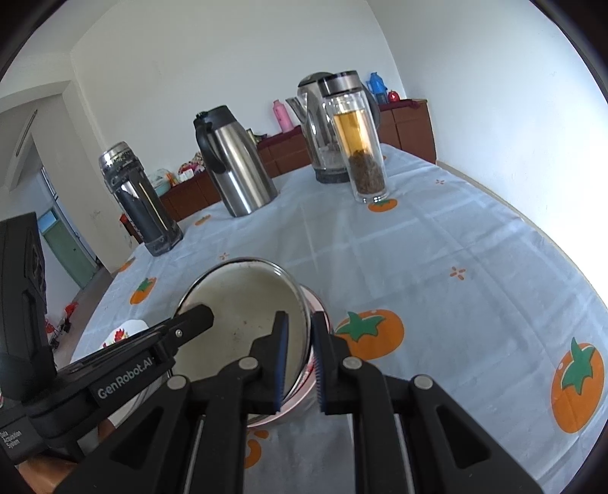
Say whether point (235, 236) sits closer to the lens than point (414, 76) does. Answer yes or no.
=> Yes
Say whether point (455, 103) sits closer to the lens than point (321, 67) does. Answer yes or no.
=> Yes
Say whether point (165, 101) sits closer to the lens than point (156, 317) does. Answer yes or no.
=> No
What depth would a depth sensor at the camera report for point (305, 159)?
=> 6.8 ft
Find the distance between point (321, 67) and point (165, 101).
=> 5.7 ft
